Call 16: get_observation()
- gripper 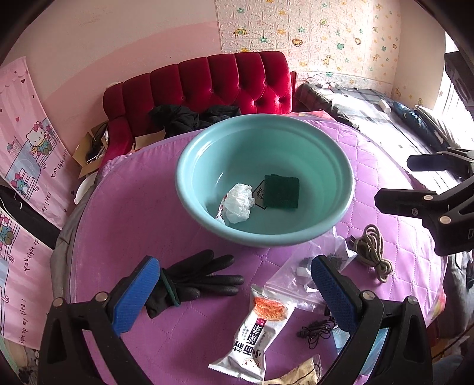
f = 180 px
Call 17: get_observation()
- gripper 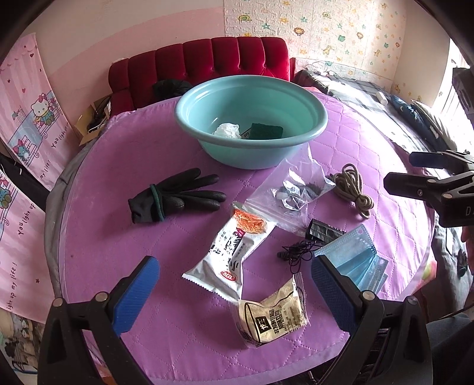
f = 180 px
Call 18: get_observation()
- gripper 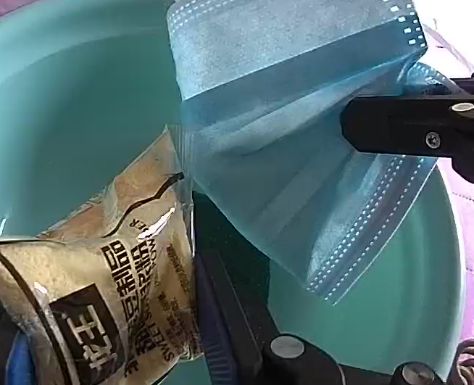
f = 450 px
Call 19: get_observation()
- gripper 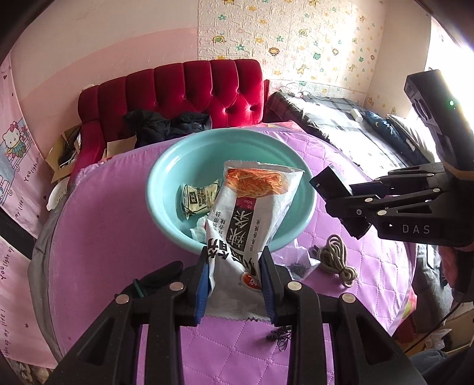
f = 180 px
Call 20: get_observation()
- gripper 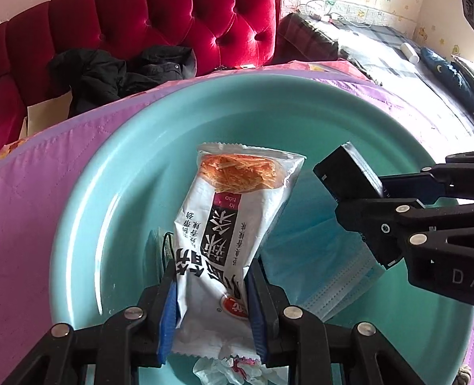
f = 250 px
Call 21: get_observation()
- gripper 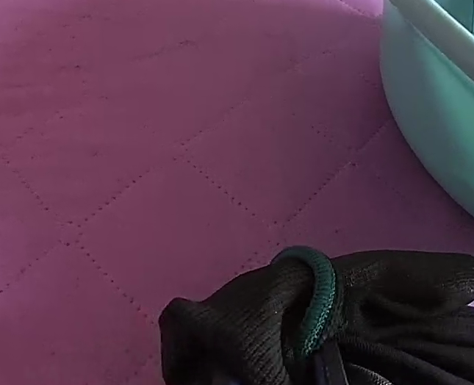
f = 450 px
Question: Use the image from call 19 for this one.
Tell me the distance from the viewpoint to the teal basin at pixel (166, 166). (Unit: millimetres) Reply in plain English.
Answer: Its depth is about 301 mm.

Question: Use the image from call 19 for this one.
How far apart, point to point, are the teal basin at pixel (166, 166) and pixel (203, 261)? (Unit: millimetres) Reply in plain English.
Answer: Straight line: 248 mm.

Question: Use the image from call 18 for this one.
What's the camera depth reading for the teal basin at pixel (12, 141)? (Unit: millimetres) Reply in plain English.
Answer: Approximately 219 mm.

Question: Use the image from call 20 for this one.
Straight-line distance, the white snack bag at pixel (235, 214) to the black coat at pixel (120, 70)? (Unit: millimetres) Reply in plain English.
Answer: I'd say 767 mm.

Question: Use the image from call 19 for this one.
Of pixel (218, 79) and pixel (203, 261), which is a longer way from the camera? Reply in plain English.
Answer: The more distant is pixel (218, 79).

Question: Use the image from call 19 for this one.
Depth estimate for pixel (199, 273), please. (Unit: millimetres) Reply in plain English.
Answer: Looks like 88 mm.

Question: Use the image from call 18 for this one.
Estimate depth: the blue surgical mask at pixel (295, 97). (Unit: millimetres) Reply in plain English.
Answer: About 140 mm from the camera.

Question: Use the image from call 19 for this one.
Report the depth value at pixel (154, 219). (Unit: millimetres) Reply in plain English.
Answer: Maybe 223 mm.

